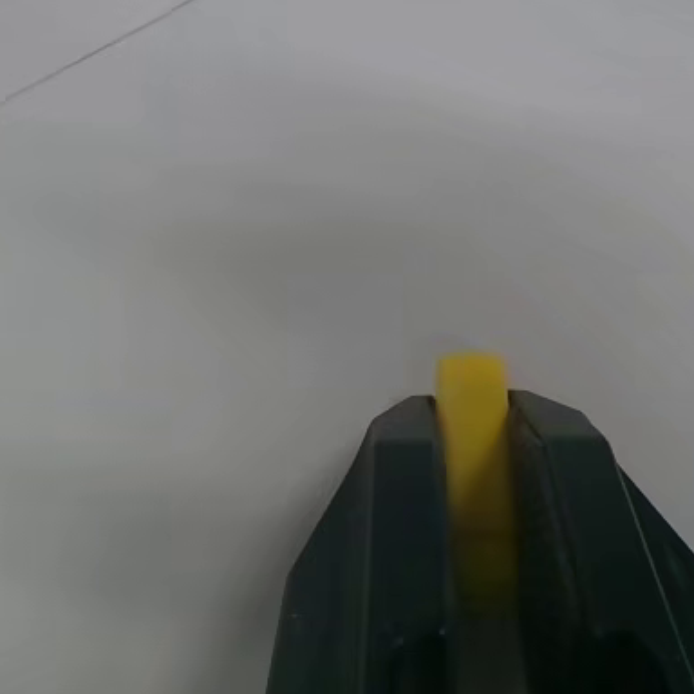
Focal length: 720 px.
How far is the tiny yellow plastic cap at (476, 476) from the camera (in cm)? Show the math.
Actual span ≈ 3.2 cm
Edges: (469, 351), (484, 612)
Apparent span = √((484 - 469)² + (612 - 351)²) = 261 px
Distance = focal length · actual span / apparent span = 720 · 3.2 / 261 = 8.8 cm
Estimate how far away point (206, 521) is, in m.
0.095
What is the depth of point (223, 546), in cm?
9.3
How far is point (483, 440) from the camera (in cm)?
8.5
